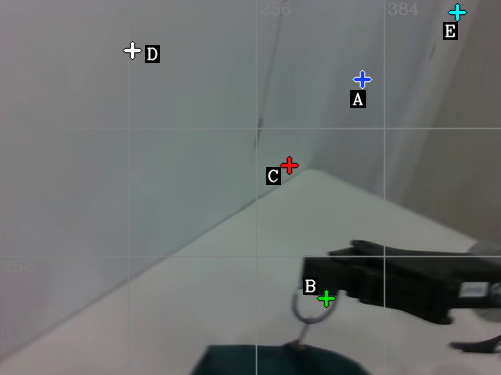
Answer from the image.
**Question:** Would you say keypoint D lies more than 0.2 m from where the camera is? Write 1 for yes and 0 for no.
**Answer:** 1

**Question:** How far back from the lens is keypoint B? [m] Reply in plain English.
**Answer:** That's 0.640 m.

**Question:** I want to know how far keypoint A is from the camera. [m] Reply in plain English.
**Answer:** I'd say 0.958 m.

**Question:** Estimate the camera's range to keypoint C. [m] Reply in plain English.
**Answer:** The depth is 0.850 m.

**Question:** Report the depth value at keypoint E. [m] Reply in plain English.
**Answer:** Maybe 1.324 m.

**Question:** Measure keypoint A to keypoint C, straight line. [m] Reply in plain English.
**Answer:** My estimate is 0.241 m.

